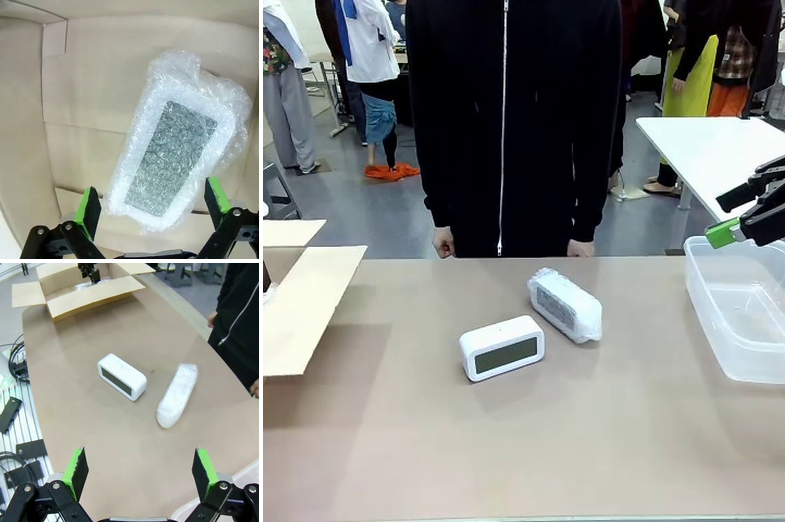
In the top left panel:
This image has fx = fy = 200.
Relative to the camera, is the open cardboard box near x=18, y=108 nearer than pixel x=253, y=28? No
Could you tell me how far apart the open cardboard box near x=18, y=108 and pixel x=133, y=140 really are? A rough figure will do. 0.13 meters
please estimate depth for pixel x=40, y=215
A rough figure will do. 0.24 meters
